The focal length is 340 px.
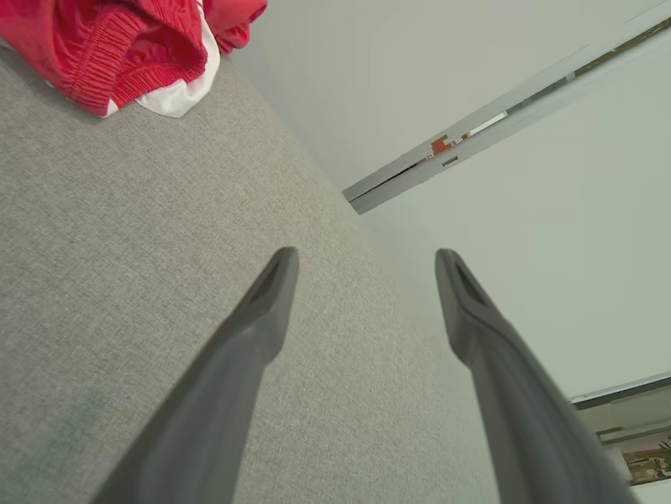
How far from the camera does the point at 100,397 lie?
0.153 m

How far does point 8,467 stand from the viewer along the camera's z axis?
0.124 m

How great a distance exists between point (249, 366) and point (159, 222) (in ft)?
0.537

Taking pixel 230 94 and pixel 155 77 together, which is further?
pixel 230 94

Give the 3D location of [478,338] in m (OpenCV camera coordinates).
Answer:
(0.032, 0.019, 0.076)

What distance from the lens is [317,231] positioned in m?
0.347

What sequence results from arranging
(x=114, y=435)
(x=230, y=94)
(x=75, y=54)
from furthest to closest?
(x=230, y=94), (x=75, y=54), (x=114, y=435)

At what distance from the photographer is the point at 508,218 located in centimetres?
76.1

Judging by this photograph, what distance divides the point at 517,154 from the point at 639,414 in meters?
4.062

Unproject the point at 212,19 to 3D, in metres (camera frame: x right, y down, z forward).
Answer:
(-0.104, -0.196, 0.284)

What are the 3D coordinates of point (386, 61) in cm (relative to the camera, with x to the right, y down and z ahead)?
(9.3, -35.0, 61.0)

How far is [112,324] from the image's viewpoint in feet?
0.547

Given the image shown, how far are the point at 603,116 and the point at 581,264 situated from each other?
36.4cm

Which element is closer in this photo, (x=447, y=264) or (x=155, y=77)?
(x=447, y=264)

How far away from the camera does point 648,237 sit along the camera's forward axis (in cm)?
73.1

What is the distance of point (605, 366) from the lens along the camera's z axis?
1001mm

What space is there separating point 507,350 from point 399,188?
721 mm

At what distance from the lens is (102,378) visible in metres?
0.156

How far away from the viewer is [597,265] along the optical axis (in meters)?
0.797

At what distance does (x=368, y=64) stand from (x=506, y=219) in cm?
45.4

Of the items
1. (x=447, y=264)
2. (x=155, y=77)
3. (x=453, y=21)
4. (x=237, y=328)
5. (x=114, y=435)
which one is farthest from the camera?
(x=453, y=21)

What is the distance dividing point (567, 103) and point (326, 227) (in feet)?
1.850

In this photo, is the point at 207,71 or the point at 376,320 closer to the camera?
the point at 207,71
